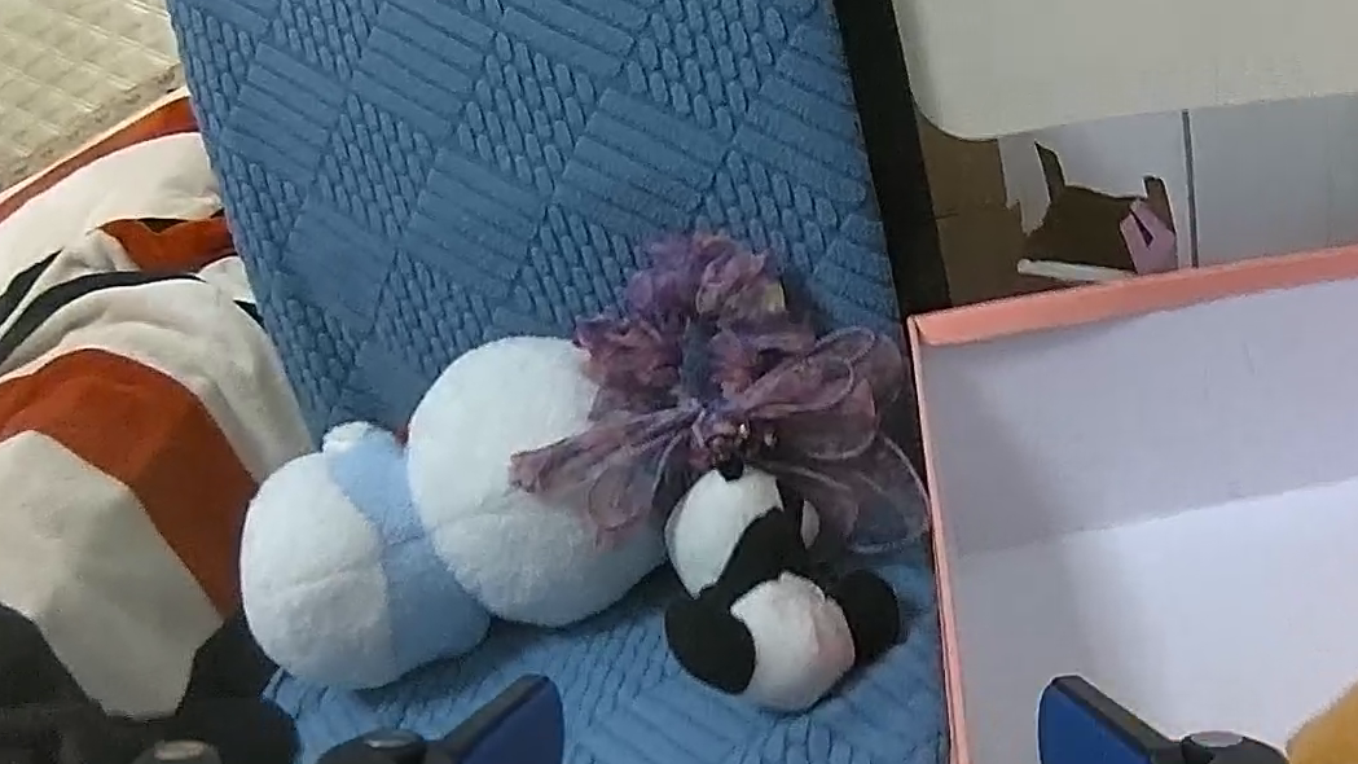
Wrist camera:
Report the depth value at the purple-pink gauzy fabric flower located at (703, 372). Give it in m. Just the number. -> 0.403
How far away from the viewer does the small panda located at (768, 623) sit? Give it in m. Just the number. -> 0.348
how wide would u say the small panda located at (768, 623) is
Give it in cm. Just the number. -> 9.8
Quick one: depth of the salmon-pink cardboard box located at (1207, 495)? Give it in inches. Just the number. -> 16.0
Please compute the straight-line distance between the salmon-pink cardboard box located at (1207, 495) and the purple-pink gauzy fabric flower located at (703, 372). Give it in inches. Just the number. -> 9.1
